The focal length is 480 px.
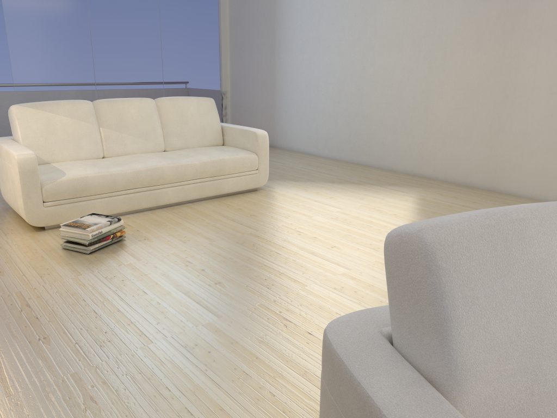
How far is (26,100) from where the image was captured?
6.00m

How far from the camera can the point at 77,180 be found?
3.49 metres

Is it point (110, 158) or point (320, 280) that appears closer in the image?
point (320, 280)

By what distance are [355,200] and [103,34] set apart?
170 inches

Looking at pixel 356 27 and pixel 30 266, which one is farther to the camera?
pixel 356 27

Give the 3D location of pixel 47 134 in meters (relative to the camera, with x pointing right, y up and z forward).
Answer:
(-1.84, 0.59, 3.84)

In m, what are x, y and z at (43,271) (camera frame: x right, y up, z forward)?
(-1.34, -0.36, 2.76)

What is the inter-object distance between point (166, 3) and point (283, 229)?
4.84m

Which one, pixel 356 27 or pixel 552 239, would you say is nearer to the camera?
pixel 552 239

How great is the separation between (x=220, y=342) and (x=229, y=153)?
259 centimetres

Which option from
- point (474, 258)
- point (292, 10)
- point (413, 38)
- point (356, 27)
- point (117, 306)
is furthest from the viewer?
point (292, 10)

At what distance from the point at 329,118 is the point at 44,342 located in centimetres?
479

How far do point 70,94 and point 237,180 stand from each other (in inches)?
129

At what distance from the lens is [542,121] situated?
4242mm

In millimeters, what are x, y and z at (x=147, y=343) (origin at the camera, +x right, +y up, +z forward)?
(-558, -572, 2051)

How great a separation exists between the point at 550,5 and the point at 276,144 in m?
3.93

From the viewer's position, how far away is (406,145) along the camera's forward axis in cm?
538

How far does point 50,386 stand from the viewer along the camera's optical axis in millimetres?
1769

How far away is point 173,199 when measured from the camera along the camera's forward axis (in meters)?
4.04

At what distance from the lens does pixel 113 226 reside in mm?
3174

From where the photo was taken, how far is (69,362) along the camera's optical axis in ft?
6.29

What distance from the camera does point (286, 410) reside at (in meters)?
1.66

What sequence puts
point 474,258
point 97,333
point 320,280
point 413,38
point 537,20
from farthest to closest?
point 413,38 > point 537,20 > point 320,280 > point 97,333 > point 474,258
